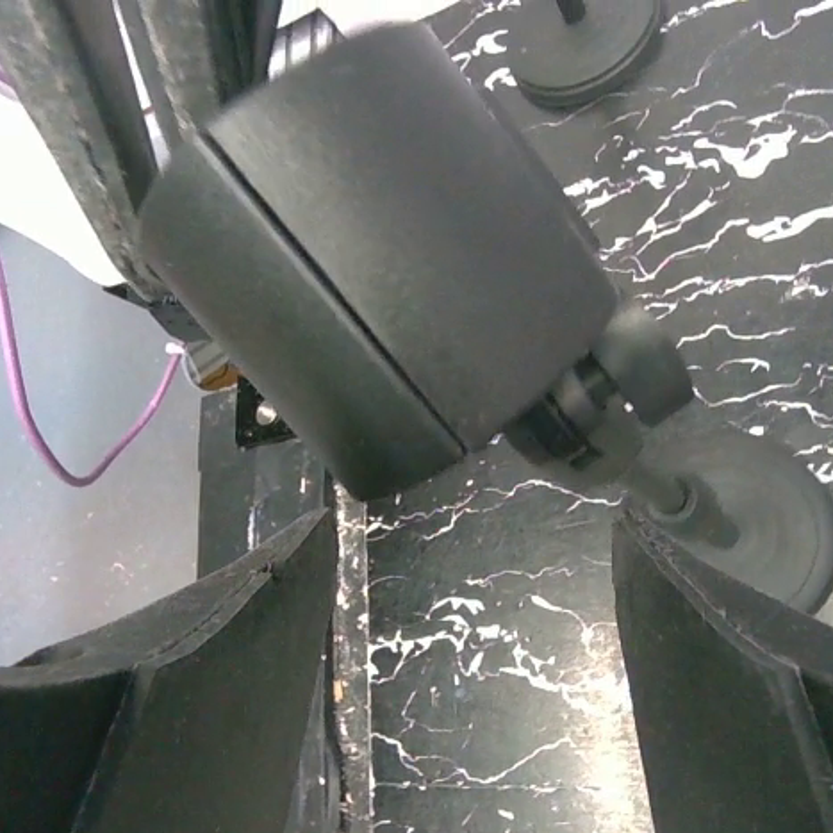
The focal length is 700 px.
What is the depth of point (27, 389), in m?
0.70
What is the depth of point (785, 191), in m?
0.41
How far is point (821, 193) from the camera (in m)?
0.40
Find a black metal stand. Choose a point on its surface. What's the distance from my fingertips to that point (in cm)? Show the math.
Where the fingertips would meet: pixel (472, 528), depth ~ 14.9 cm
Black metal stand: pixel (575, 49), depth ~ 48.3 cm
Forward = object depth - fingertip depth = 48.3 - 14.9 = 33.4 cm
Right of the fingertips ~ 6.8 cm
Down from the fingertips ~ -28.8 cm
Total distance = sqrt(forward**2 + right**2 + down**2) = sqrt(33.4**2 + 6.8**2 + (-28.8)**2) = 44.6 cm
